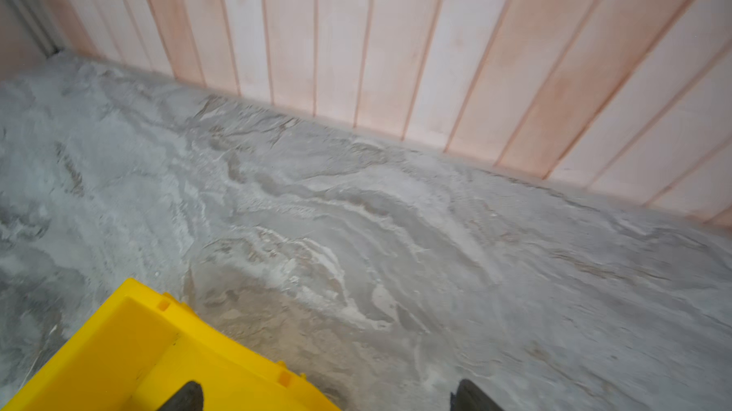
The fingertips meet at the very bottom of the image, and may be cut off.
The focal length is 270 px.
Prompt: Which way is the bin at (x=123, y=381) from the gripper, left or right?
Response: Left

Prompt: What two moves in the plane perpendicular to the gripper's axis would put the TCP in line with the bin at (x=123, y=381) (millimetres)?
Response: Left 146 millimetres and down 90 millimetres

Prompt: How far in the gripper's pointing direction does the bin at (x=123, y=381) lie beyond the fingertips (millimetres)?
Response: 74 millimetres

